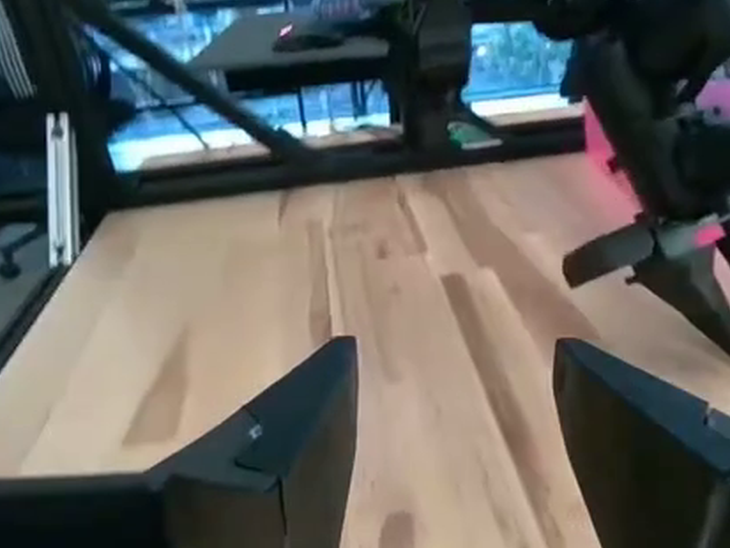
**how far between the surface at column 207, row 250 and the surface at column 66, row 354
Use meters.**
roughly 0.154m

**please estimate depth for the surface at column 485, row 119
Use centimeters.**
Its depth is about 67.0cm.

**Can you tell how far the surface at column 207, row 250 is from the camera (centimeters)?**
It's roughly 53.9cm from the lens.

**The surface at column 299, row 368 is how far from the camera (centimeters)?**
That's 9.2cm.

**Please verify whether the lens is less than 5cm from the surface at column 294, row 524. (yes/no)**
No

